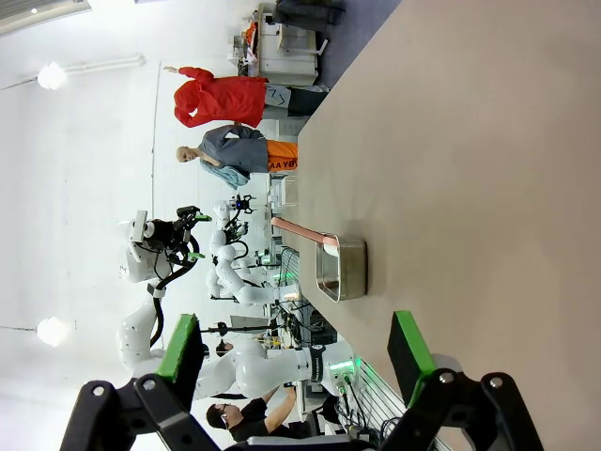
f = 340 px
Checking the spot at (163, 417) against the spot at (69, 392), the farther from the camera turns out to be the spot at (69, 392).
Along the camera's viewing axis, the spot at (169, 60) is 4.2 m out.
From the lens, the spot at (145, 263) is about 0.8 m away.
